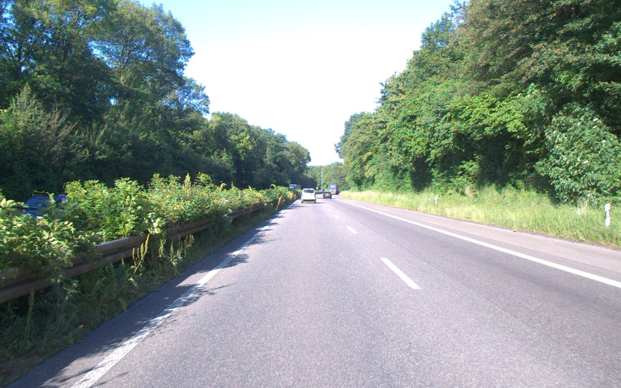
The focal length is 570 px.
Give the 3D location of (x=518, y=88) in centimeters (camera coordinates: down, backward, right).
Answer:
(-523, -2948, 1083)

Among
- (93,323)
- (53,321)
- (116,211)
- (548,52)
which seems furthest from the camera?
(548,52)

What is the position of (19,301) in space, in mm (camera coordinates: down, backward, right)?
(1029, -5802, -2926)

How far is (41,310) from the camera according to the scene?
6.13 meters

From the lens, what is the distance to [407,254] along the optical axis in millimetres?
13662

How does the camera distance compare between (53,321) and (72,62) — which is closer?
(53,321)

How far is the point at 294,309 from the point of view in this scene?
737 centimetres

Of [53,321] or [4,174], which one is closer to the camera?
[53,321]

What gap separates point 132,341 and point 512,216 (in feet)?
70.6

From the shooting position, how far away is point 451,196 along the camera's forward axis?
149 ft

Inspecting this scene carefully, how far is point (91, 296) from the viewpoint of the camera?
6.84 meters

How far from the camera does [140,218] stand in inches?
378

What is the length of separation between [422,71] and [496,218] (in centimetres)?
3610

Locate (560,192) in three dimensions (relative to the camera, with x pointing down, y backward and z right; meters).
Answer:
(-0.08, -24.89, 10.99)

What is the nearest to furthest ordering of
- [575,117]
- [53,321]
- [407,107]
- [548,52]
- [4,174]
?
[53,321], [548,52], [575,117], [4,174], [407,107]

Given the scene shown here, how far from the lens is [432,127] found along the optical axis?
43.0 m

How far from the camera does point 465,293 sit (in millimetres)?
8501

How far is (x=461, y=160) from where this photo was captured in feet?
145

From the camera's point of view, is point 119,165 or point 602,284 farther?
point 119,165

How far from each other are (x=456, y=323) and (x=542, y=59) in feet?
61.8

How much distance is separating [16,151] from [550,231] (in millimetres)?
36768

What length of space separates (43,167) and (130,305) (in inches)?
1496

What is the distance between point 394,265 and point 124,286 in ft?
19.5
